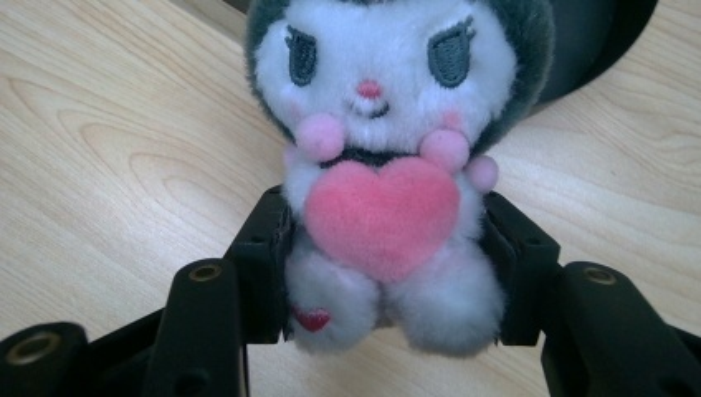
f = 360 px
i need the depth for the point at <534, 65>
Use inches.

2.6in

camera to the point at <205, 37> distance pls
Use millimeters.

184mm

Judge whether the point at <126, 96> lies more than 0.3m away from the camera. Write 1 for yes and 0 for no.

0

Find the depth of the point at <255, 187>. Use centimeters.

17.7cm

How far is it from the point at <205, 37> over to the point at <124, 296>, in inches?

5.3in

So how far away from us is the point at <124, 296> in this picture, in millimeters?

173mm

